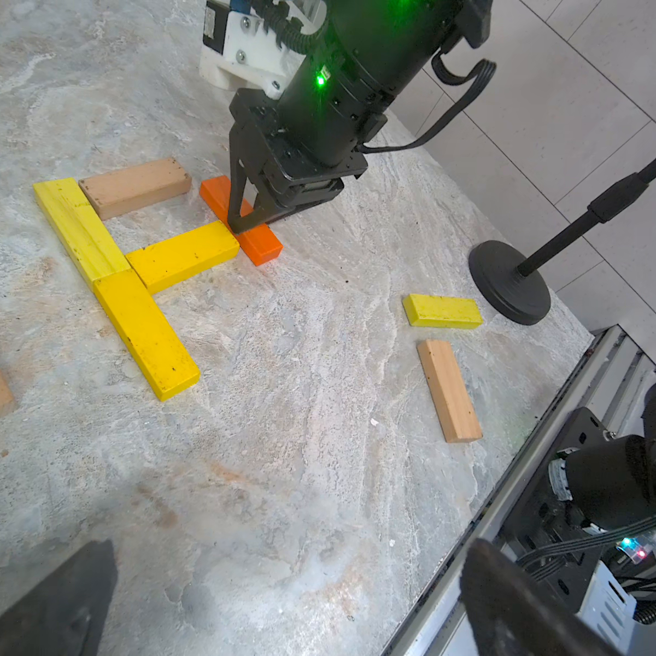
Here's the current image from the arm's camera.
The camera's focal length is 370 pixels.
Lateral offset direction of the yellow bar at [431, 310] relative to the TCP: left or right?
For the yellow bar at [431, 310], it's right.
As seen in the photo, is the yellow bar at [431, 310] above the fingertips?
Yes.
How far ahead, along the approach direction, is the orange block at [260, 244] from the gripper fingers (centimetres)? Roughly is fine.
About 26 cm along the axis.
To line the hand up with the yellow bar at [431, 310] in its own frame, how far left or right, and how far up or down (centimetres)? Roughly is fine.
Move the gripper 15 cm to the right and 5 cm down.
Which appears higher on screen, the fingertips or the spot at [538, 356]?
In the image, the spot at [538, 356] appears higher than the fingertips.
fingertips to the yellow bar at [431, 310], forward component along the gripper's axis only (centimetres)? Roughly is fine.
I'd say 28 cm.
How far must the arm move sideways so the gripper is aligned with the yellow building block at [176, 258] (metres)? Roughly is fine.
Roughly 0.08 m to the left.
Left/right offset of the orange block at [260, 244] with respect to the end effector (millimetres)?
Estimate: 24 mm to the left.
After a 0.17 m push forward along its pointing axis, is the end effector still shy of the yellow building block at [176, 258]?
Yes
